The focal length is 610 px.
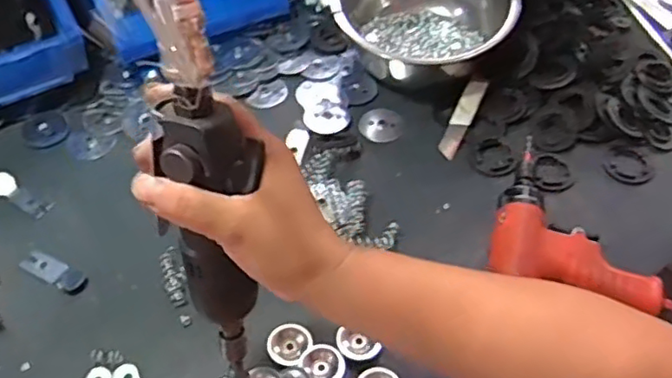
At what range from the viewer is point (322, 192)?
568 millimetres

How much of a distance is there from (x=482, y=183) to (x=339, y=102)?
17.3cm

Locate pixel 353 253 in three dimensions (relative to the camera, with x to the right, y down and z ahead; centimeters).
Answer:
(1.0, 3.5, 31.8)

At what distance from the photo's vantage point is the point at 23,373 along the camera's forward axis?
46.0 centimetres

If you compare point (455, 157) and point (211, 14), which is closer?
point (455, 157)

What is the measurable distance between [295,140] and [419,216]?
146 mm

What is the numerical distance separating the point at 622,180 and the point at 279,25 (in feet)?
1.32

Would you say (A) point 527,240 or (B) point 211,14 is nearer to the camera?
(A) point 527,240

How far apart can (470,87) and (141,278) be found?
367 mm

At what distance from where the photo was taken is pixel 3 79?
59.2 centimetres

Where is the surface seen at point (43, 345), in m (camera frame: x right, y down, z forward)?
(-0.228, 0.124, 0.474)

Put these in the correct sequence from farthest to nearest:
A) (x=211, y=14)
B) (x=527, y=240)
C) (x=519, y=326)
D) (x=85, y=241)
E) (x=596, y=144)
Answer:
(x=211, y=14), (x=596, y=144), (x=85, y=241), (x=527, y=240), (x=519, y=326)

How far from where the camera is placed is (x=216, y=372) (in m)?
0.45

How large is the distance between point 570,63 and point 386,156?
0.689 feet

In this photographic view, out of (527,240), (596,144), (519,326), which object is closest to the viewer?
(519,326)

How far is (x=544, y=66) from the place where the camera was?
628mm

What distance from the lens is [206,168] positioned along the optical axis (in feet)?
1.00

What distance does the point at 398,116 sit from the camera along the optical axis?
0.64 metres

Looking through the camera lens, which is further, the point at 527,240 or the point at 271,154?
the point at 527,240

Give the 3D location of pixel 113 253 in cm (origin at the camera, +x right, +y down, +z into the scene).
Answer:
(-19.2, 5.7, 53.1)

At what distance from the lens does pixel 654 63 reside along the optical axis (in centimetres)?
65.8

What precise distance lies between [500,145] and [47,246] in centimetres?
42.4

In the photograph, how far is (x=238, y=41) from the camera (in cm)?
69.2
